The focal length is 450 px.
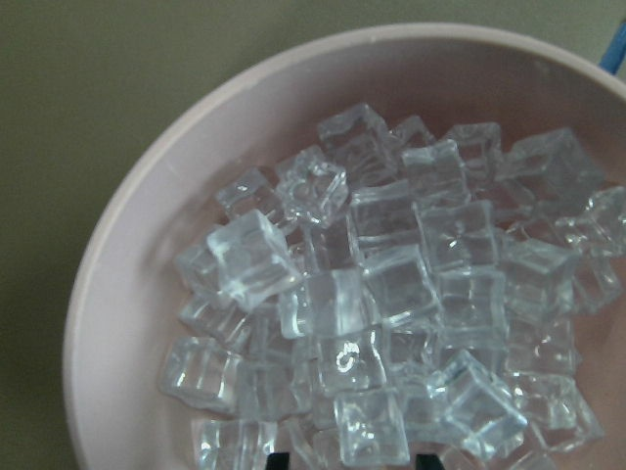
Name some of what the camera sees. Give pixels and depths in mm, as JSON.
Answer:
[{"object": "ice", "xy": [391, 295], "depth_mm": 162}, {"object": "pink bowl", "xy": [118, 274], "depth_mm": 136}]

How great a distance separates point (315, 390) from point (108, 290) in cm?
8.7

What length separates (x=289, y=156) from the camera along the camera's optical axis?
17.4 cm

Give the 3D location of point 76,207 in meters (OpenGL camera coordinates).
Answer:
(-0.112, 0.012, -0.213)

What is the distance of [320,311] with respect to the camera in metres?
0.157

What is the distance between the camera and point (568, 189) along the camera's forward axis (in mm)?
154

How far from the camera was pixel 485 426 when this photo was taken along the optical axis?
146mm

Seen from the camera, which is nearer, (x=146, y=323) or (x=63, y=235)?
(x=146, y=323)

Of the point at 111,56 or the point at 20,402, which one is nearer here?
the point at 111,56

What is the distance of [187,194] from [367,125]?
0.069 meters

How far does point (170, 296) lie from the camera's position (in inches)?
6.89

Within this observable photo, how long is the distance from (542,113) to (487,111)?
0.061ft

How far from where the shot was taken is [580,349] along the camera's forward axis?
19.0cm

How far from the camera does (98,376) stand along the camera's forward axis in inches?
5.32

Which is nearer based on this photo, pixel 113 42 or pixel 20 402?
pixel 113 42

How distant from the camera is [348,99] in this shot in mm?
154

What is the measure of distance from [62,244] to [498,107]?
0.199 metres

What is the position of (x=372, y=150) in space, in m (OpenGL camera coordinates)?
(0.021, 0.031, -0.167)
